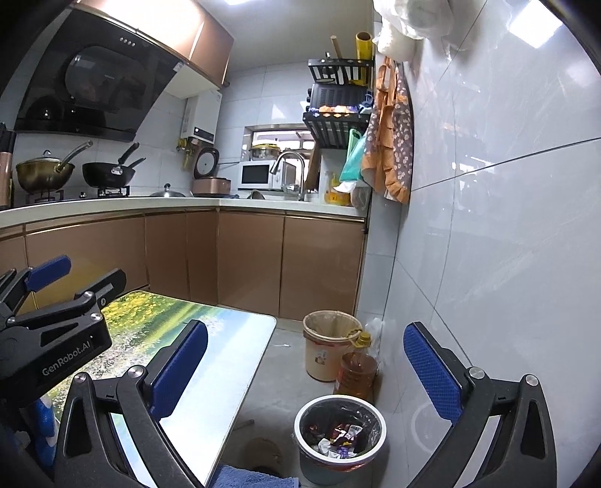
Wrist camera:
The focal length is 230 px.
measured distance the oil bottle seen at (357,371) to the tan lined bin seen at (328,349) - 17 centimetres
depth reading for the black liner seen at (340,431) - 54 centimetres
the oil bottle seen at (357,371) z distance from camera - 79 centimetres
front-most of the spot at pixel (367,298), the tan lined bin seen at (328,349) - the tan lined bin seen at (328,349)
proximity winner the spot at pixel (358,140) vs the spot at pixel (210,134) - the spot at pixel (358,140)
